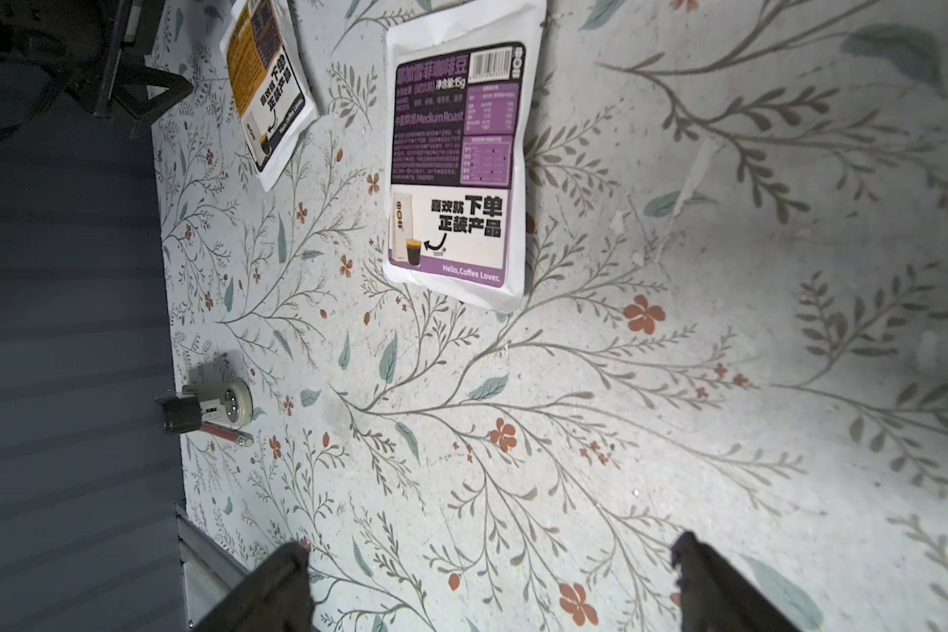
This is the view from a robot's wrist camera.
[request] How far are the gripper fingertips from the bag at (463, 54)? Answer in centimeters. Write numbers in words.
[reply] Nineteen centimetres
